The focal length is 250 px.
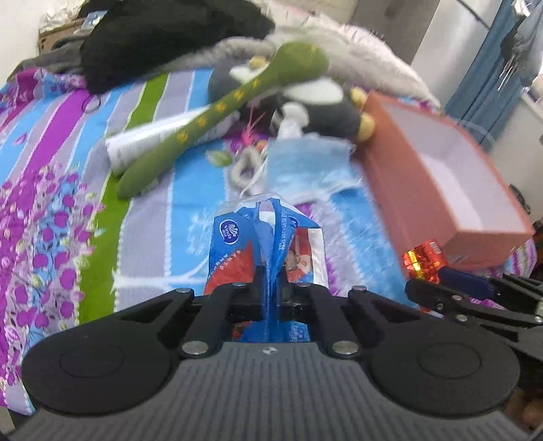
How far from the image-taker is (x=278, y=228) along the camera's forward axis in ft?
0.50

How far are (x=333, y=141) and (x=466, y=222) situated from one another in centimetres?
36.0

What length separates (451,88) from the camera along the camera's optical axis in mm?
1750

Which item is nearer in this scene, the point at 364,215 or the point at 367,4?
the point at 364,215

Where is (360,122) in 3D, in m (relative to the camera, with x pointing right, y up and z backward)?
(0.157, 0.159, -0.410)

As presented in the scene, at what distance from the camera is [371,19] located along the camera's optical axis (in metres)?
1.55

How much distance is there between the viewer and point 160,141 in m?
0.34

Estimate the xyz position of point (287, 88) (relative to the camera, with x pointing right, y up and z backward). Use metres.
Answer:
(0.030, 0.222, -0.416)

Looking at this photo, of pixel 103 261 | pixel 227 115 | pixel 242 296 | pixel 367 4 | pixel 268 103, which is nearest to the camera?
pixel 242 296

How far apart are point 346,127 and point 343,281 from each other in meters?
0.26

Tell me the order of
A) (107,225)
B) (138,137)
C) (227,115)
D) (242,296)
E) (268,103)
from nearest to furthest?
(242,296) → (107,225) → (138,137) → (227,115) → (268,103)

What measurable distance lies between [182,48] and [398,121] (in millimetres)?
534

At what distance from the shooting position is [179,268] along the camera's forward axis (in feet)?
0.88

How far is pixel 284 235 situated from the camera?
15.2cm

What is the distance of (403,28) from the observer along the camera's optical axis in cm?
147.0

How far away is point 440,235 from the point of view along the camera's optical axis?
26.3 cm

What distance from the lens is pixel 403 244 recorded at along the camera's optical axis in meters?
0.34

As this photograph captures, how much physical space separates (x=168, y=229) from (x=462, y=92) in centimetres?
269.7

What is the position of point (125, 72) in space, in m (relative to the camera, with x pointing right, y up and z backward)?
(-0.336, 0.326, -0.450)

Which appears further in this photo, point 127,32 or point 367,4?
point 367,4

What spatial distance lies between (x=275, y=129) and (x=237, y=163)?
3.22 inches

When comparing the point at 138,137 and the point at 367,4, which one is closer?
the point at 138,137

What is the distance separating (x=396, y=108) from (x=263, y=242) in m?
0.48
